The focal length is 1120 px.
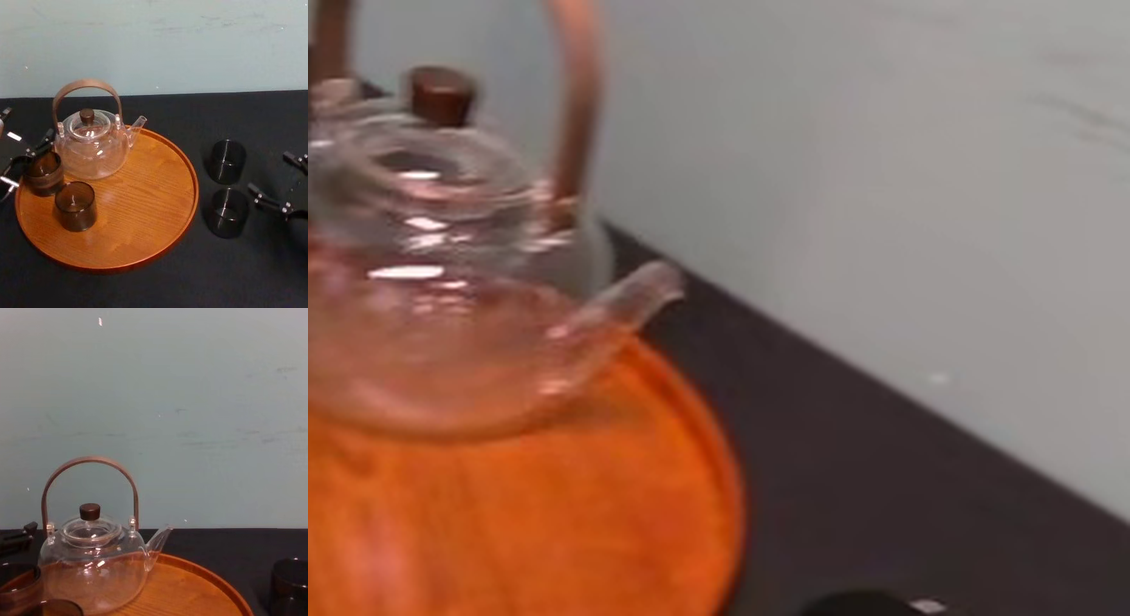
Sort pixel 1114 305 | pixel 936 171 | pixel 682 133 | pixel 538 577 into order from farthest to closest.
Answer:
pixel 682 133
pixel 936 171
pixel 1114 305
pixel 538 577

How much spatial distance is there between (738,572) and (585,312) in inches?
4.42

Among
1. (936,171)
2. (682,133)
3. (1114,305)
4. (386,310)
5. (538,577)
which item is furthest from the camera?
(682,133)

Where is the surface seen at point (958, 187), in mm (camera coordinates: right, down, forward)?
(117, -58, 542)

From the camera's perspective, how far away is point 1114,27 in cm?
48.1

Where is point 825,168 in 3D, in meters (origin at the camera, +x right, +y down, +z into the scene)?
(0.057, -0.072, 0.587)

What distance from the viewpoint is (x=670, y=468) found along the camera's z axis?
0.449 metres

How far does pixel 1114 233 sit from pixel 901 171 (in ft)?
0.369

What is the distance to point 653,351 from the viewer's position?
1.790 feet

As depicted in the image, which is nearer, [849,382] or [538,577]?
[538,577]

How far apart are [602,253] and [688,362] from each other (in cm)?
10.3

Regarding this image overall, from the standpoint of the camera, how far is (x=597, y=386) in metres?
0.495

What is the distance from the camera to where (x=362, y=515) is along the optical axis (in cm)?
38.2

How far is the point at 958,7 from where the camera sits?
0.524 meters

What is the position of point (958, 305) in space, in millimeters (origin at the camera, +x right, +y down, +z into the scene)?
(121, -1, 554)

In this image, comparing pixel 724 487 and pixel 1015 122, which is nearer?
pixel 724 487

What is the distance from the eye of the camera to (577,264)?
434 mm

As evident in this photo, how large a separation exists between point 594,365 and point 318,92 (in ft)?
0.492

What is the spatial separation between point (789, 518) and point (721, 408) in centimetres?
8.4

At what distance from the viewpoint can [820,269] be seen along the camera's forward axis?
60.2 cm

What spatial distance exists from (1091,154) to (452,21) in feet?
1.405

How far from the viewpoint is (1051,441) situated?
0.536 metres

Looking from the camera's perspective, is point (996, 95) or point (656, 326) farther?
point (656, 326)
